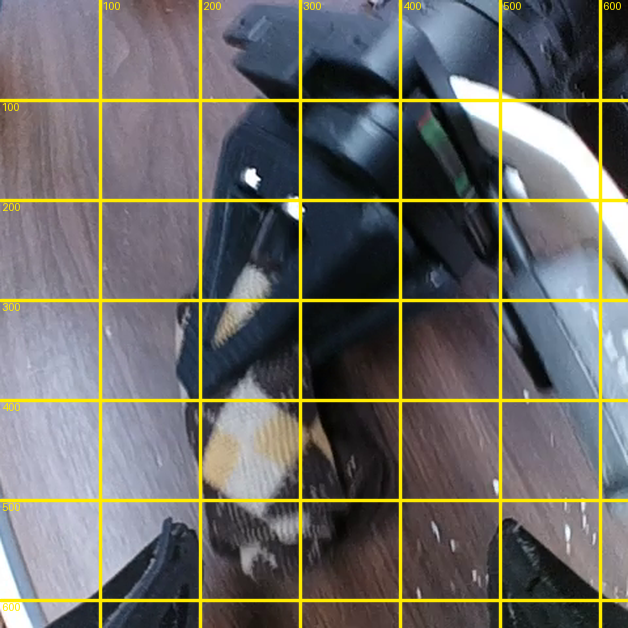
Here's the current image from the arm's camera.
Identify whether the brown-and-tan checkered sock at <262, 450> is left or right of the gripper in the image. Left
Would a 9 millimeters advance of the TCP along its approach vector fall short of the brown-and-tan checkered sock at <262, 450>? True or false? True
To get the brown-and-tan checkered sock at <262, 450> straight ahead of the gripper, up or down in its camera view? Up
